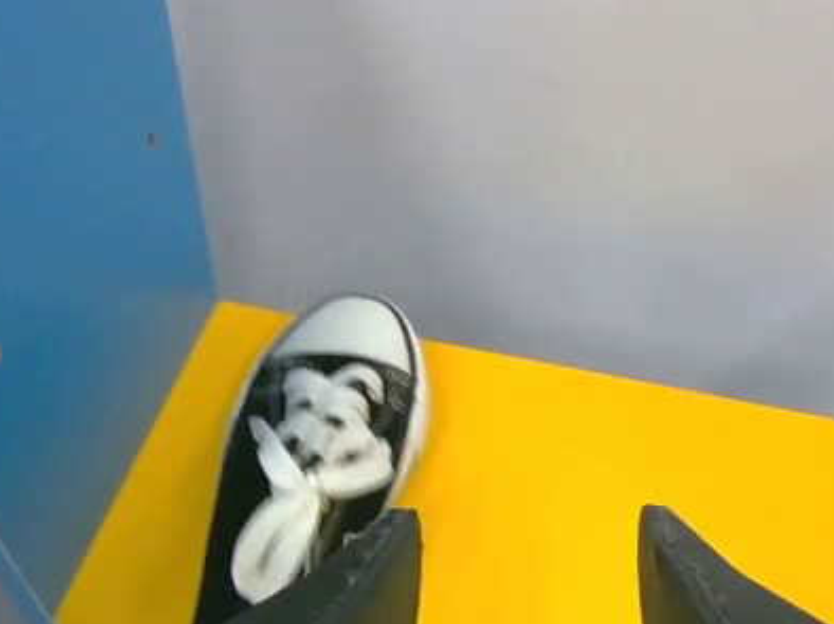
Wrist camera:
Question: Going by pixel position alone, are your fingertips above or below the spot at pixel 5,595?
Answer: above

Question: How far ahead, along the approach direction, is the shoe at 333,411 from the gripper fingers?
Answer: around 0.139 m

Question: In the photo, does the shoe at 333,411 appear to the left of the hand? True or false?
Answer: true

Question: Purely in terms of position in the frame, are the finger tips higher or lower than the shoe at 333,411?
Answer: lower

